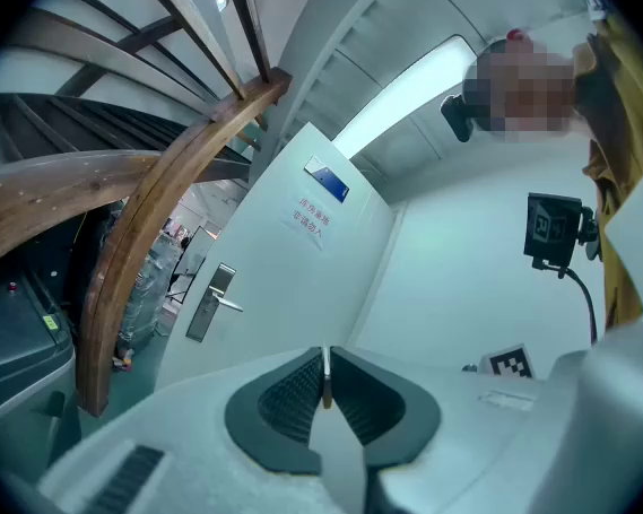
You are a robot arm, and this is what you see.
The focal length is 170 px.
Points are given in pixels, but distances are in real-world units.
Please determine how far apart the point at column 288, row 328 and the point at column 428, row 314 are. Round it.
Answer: 0.67 meters
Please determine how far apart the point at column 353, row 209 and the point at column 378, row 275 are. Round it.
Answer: 0.44 meters
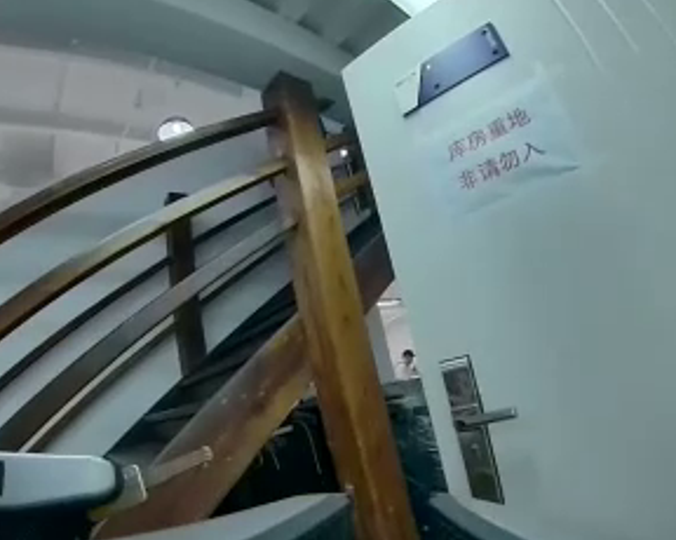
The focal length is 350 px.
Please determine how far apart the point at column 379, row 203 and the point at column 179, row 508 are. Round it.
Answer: 0.89 meters
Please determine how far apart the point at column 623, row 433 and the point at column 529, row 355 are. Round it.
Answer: 0.22 meters
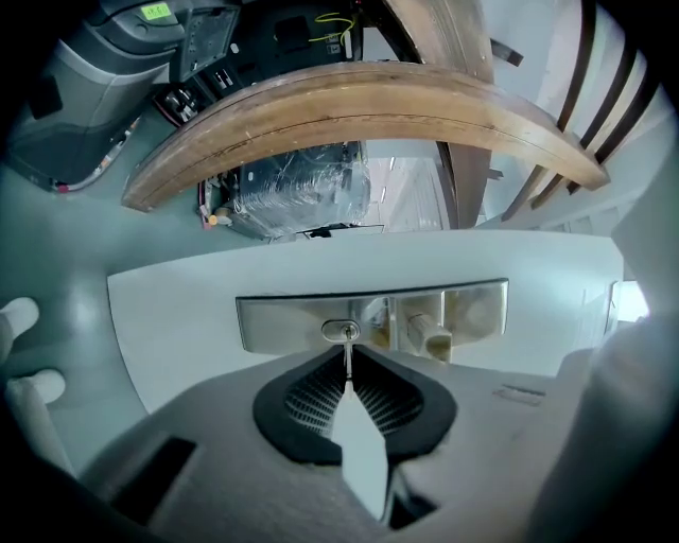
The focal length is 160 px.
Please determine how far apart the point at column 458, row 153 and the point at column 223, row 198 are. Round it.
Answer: 1.43 meters
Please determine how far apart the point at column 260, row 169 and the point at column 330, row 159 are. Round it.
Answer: 0.42 meters
